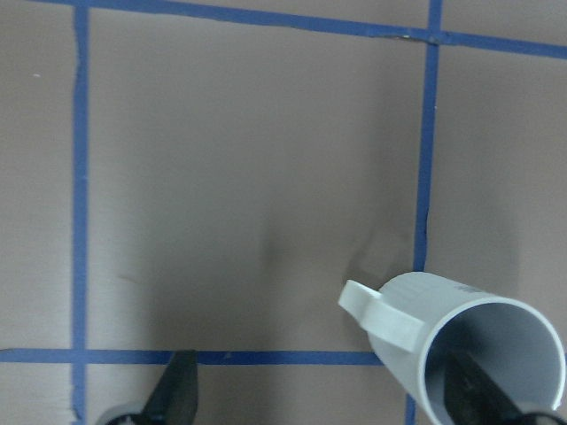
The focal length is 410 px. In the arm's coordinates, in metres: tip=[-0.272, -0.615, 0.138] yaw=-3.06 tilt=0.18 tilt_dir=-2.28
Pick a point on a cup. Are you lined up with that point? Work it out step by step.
Cup: pixel (510, 341)
Spot straight below the gripper: (281, 297)
Error right in the image ≈ 0.134 m
Error up in the image ≈ -0.022 m
Image right, in the arm's axes = (cos(yaw), sin(yaw)) = (cos(-3.06), sin(-3.06)) = (-0.997, -0.082)
Image up, in the arm's axes = (-sin(yaw), cos(yaw)) = (0.082, -0.997)
Move = error right · image right + error up · image up = 0.134 · (-0.997, -0.082) + (-0.022) · (0.082, -0.997) = (-0.135, 0.011) m
New position = tip + move = (-0.272, -0.615) + (-0.135, 0.011) = (-0.407, -0.604) m
Distance to move = √((-0.135)² + 0.011²) = 0.135 m
Lined up (within 0.02 m)? 0.135 ≥ 0.02, so no
